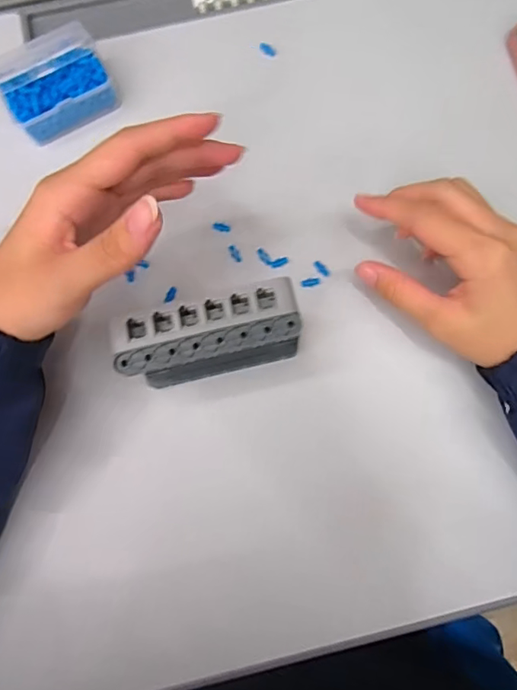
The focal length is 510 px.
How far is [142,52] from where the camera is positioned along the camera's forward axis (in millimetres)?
378

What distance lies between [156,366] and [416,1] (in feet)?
1.14

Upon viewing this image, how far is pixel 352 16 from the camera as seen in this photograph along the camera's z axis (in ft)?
1.24

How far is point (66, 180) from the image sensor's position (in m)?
0.23

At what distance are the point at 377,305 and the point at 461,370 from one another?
0.07m

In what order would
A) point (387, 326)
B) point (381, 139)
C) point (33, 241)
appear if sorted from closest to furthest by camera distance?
point (33, 241) → point (387, 326) → point (381, 139)

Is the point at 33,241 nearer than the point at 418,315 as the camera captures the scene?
Yes

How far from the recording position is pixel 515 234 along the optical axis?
27.0 centimetres

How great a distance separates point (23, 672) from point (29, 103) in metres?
0.36

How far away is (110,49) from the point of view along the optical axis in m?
0.38

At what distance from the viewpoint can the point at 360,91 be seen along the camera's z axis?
36.7 cm

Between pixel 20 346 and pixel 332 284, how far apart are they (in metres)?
0.19

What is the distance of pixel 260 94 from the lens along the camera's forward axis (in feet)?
1.22

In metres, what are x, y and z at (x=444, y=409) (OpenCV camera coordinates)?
(0.119, 0.041, 0.323)

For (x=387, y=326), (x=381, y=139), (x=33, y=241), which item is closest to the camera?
(x=33, y=241)

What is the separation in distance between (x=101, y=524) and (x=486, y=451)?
0.25 meters

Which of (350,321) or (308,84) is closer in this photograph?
(350,321)

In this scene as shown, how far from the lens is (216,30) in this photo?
379 mm

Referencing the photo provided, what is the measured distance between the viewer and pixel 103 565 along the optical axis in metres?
0.32

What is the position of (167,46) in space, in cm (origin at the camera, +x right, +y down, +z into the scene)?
(-7.0, -22.9, 37.9)

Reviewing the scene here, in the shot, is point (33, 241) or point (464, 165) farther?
point (464, 165)

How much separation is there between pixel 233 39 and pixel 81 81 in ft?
0.39

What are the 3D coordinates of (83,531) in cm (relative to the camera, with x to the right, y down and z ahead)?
(-10.8, 11.5, 32.2)
